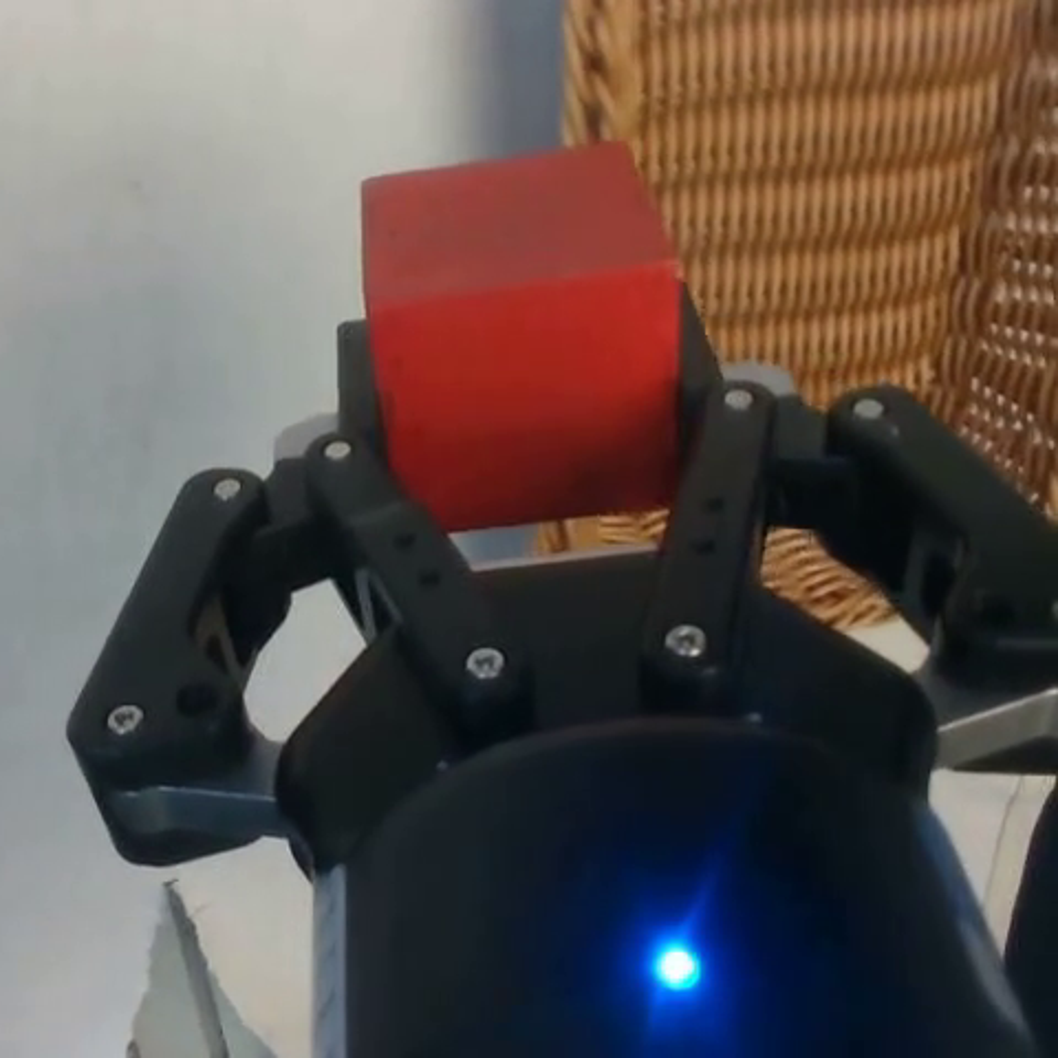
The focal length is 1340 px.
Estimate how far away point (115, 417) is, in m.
0.439
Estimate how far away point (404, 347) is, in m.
0.183
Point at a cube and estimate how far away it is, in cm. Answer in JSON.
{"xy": [525, 331], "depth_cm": 18.2}
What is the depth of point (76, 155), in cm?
38.8
